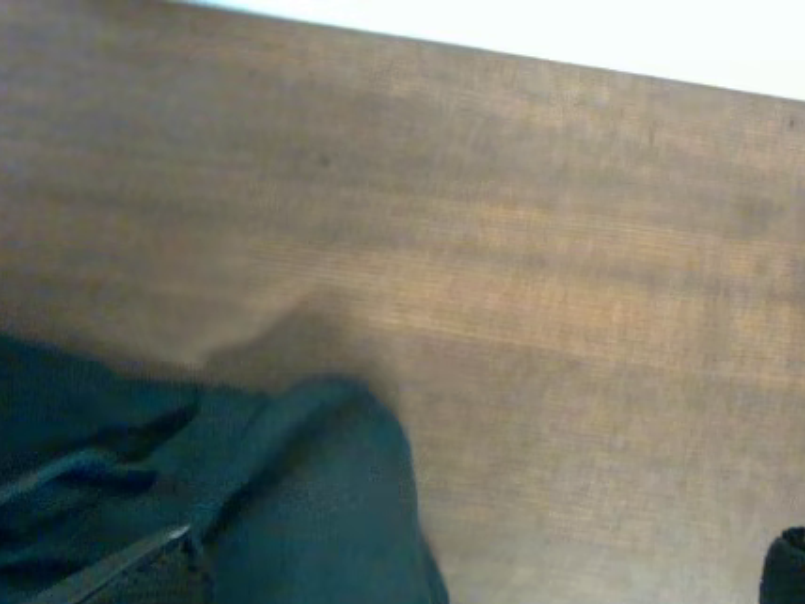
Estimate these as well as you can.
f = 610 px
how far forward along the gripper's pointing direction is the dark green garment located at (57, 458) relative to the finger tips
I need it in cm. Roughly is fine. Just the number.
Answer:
13
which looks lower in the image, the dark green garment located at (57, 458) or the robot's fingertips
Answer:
the robot's fingertips
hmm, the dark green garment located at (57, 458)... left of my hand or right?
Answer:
left
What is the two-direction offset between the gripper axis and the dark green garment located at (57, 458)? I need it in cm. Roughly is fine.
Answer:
17 to the left, then 7 down
